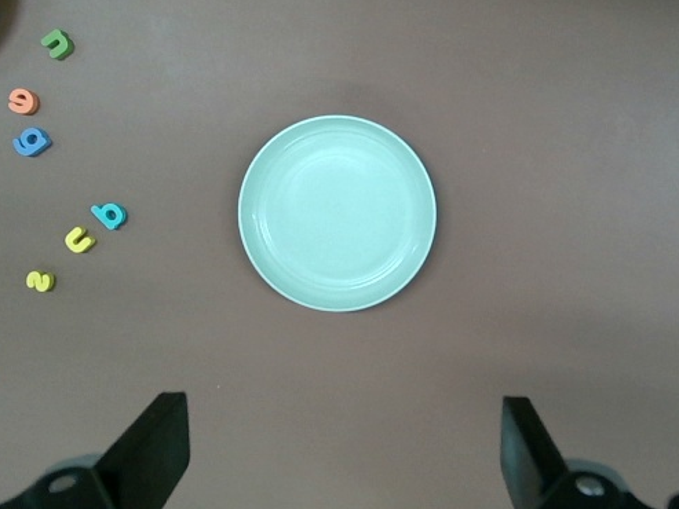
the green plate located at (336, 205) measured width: 20 cm
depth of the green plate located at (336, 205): 55 cm
